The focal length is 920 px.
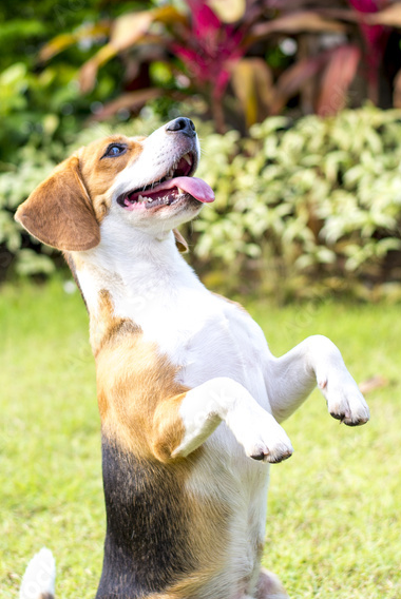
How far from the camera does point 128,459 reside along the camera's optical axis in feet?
7.82

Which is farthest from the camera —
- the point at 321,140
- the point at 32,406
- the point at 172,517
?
the point at 321,140

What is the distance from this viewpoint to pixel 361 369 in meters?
4.97

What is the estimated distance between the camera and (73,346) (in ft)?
18.6

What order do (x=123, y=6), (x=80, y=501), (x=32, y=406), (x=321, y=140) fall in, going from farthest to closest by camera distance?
(x=123, y=6) > (x=321, y=140) > (x=32, y=406) > (x=80, y=501)

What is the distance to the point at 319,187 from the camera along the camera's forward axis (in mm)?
5971

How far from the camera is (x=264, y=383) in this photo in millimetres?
2437

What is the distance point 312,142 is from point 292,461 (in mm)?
2736

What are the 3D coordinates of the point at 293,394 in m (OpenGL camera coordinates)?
(0.25, -0.26, -2.48)

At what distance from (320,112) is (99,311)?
4.08 m

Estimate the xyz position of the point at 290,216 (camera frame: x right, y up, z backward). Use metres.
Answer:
(0.62, 0.57, -6.33)

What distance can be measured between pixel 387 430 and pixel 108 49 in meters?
3.49

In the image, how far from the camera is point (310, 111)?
21.4 feet

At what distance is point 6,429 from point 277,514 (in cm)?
155

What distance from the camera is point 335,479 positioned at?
3845 millimetres

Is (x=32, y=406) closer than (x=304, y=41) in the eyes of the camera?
Yes

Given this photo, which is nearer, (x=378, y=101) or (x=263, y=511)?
(x=263, y=511)

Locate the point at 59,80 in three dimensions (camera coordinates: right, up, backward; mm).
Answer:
(-1188, 1847, -7788)

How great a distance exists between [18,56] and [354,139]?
11.9ft

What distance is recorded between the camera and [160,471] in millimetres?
2336

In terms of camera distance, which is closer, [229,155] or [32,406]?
[32,406]

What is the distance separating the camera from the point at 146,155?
8.10 feet

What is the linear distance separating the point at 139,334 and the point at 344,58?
429cm
